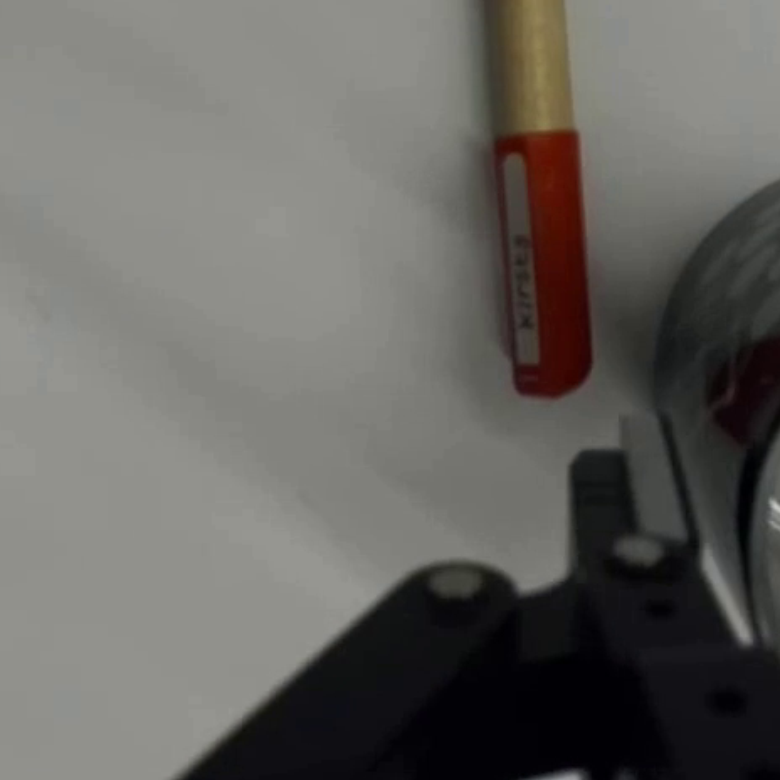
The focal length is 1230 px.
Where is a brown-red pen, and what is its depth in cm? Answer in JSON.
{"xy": [532, 69], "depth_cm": 21.4}
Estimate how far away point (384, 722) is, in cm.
10.1
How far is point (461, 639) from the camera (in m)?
0.113
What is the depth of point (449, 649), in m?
0.111
